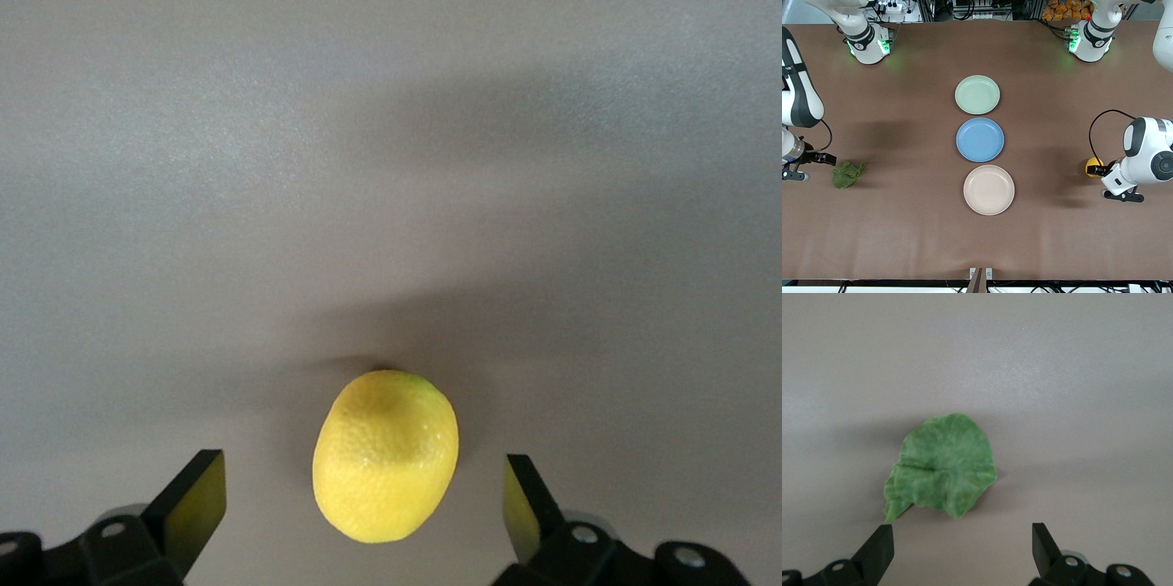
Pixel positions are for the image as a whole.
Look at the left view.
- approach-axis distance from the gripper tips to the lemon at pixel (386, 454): 0.02 meters
